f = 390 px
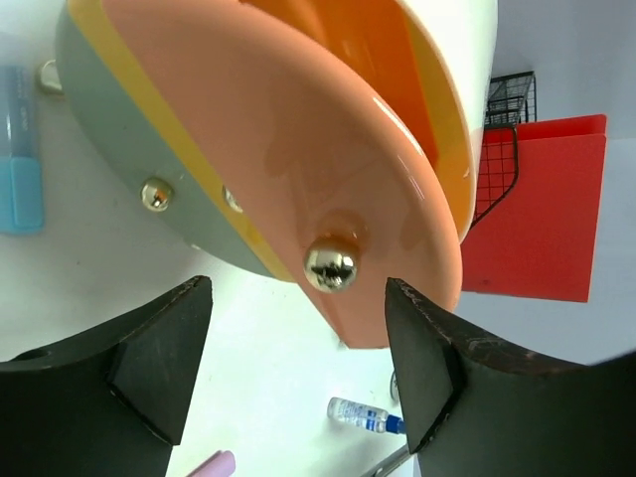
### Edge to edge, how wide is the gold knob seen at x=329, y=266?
0.8 in

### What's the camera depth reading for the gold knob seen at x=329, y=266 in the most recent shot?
6.0 in

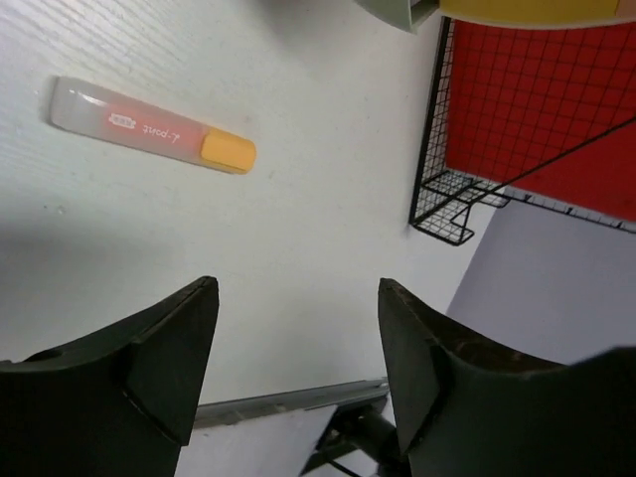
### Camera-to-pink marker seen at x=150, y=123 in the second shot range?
7.8 in

